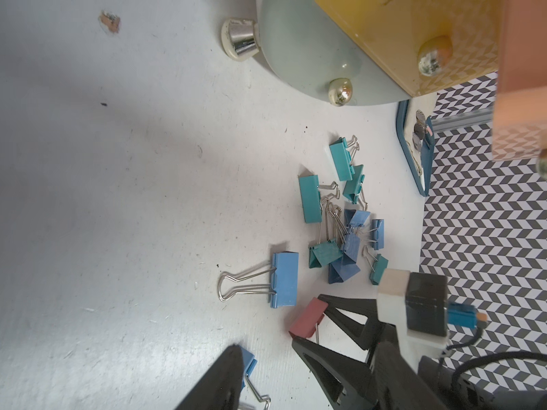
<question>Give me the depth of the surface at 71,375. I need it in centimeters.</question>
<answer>The depth is 13.1 centimeters.</answer>
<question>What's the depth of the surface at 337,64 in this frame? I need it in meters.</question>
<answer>Looks like 0.186 meters.</answer>
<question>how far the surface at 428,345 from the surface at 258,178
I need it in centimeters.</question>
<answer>Close to 18.2 centimeters.</answer>
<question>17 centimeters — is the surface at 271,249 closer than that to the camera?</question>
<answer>No.</answer>
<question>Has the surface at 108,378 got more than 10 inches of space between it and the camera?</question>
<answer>No.</answer>
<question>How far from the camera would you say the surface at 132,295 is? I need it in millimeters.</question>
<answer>I'd estimate 151 millimeters.</answer>
